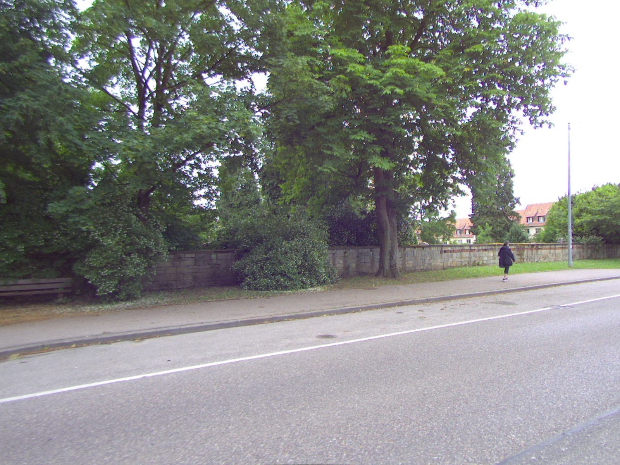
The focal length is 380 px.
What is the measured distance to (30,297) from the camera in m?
10.1

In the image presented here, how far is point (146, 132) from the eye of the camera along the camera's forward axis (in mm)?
9354

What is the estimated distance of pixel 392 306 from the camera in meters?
9.60

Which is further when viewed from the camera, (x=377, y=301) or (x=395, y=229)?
(x=395, y=229)

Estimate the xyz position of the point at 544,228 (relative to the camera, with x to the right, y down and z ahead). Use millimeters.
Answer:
(22423, -357, 36485)

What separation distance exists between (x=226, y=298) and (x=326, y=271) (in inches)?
200

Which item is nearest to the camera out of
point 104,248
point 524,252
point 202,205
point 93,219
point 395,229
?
point 104,248

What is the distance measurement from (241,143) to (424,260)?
13802 millimetres

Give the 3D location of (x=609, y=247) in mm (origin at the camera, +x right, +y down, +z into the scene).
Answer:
(27737, 1287, 35276)

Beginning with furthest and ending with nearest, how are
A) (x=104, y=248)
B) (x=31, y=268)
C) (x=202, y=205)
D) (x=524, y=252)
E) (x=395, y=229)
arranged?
1. (x=524, y=252)
2. (x=395, y=229)
3. (x=202, y=205)
4. (x=31, y=268)
5. (x=104, y=248)

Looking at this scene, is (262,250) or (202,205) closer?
(262,250)

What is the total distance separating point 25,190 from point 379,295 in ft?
31.6

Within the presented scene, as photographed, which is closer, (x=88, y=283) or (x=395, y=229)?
(x=88, y=283)

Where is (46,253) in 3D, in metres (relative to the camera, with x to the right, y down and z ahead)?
(-7.98, 0.61, 11.54)

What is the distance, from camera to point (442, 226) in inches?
2454

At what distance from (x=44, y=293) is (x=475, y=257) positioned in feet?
69.2

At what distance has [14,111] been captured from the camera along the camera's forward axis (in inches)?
309

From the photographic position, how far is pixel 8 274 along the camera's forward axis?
9942 mm

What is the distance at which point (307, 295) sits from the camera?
1092cm

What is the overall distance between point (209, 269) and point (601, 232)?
35001 mm

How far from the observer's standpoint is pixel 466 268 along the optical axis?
61.3 ft

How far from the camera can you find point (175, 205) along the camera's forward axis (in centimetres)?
1620

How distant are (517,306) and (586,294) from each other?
12.0ft
